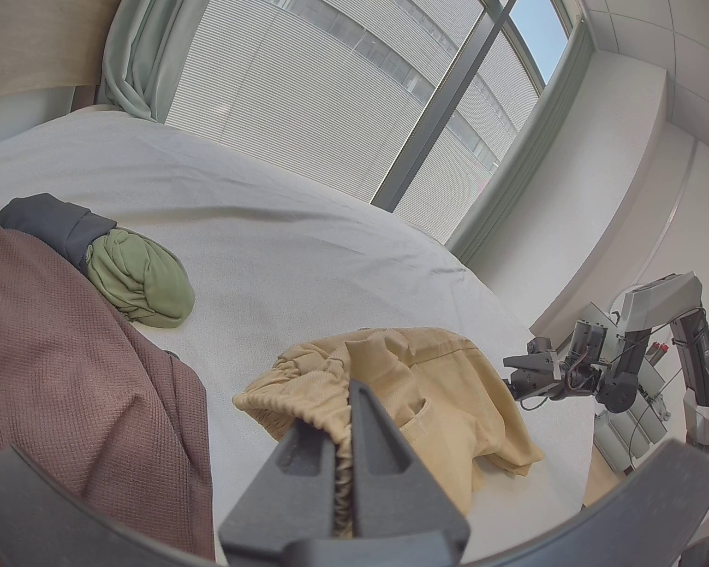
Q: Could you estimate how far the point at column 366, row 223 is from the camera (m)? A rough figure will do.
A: I'd say 0.90 meters.
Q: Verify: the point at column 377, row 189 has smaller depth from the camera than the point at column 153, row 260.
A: no
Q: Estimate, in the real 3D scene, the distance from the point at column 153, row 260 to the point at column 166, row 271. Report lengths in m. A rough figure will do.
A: Straight line: 0.02 meters.
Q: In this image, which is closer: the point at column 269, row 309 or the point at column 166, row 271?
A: The point at column 166, row 271, I think.
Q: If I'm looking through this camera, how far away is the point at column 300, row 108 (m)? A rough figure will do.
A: Approximately 0.96 meters.
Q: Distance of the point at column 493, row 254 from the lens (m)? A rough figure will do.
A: Around 1.95 meters.
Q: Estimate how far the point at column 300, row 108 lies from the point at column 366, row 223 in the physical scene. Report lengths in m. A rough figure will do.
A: Estimated: 0.70 meters.
